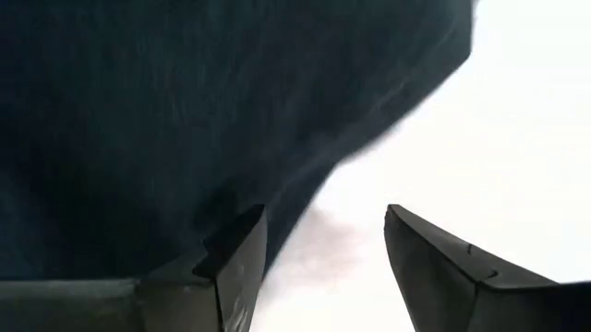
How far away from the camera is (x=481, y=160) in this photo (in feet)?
0.36

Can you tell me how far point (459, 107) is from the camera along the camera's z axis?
109 millimetres

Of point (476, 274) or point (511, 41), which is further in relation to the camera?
point (511, 41)

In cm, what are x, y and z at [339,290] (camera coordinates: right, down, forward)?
(1.8, 5.2, 12.8)

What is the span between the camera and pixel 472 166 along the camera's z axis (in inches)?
4.31

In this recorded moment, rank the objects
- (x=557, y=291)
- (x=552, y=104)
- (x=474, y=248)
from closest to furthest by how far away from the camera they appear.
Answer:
(x=557, y=291) < (x=474, y=248) < (x=552, y=104)

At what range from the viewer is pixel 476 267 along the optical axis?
63mm

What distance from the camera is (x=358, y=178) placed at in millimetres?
122

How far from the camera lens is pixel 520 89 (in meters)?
0.10

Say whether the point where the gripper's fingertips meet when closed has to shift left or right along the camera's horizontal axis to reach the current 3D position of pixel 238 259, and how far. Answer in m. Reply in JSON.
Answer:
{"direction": "left", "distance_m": 0.024}

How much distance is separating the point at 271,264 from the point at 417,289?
7.1 centimetres

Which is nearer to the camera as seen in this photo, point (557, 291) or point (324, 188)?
point (557, 291)

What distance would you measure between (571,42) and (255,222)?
0.12 metres

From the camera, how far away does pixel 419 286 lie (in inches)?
3.17

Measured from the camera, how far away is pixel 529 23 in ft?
0.33

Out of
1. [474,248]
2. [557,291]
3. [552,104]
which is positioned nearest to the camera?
[557,291]

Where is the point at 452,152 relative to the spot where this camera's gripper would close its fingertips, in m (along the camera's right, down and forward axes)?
(0.047, -0.024, 0.001)

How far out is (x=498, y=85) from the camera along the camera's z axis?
0.10 m

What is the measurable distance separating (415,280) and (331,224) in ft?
0.16

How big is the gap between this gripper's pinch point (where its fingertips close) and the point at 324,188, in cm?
2.0

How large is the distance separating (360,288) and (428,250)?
0.06 metres

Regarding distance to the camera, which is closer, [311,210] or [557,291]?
[557,291]

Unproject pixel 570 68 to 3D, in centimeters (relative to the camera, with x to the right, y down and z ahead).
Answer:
(9.1, -3.3, 9.9)

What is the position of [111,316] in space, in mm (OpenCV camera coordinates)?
(-22, 18, 36)

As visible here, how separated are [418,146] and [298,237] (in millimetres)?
62
